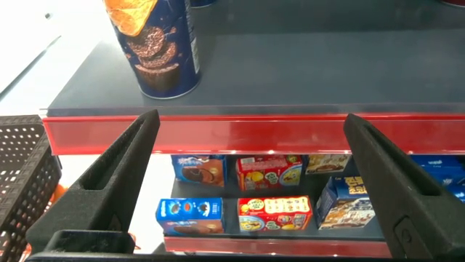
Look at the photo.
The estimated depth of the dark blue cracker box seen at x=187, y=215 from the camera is 47.6cm.
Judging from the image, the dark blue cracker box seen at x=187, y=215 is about 13.6cm long.
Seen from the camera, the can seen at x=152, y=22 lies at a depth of 17.3cm.
